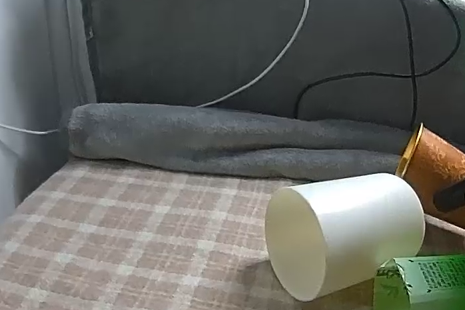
1. The white cup seen at [330, 234] and the orange cup seen at [430, 165]: distance? Reply in plain English.
I get 109 mm.
2. how wide would u say the white cup seen at [330, 234] is
Reply in plain English.
I'd say 63 mm.
3. Depth-wise, the orange cup seen at [430, 165] or the white cup seen at [330, 234]: which comes first? Reply in plain English.
The white cup, by the look of it.
